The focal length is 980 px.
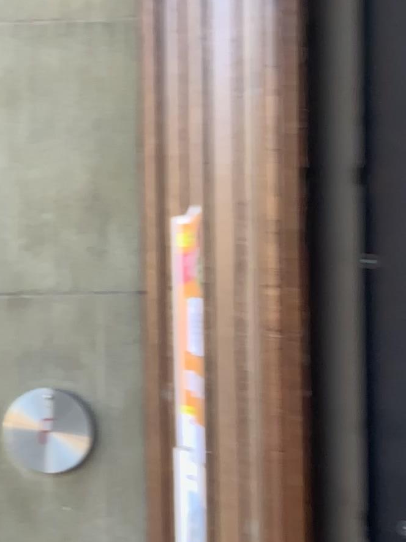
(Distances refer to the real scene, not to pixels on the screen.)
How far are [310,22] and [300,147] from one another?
0.22ft

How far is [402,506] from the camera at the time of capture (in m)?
0.53

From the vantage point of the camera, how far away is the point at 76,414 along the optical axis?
71.5 inches

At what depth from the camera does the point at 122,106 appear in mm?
1853

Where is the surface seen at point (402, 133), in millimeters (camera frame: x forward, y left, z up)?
(537, -105, 72)

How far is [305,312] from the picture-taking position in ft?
1.71

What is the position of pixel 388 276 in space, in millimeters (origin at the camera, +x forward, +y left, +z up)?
(529, -97, -3)

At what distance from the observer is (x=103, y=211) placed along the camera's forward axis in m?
1.84

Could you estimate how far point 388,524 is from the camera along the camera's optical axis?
528mm

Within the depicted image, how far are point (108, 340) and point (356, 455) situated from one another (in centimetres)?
134

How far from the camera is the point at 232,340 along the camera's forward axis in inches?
27.1

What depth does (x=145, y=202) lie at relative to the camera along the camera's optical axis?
96cm

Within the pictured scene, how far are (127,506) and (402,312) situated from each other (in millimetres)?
1372

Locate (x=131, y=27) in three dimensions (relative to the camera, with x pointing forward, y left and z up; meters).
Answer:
(1.74, 0.13, 0.42)

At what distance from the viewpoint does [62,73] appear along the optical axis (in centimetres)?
185
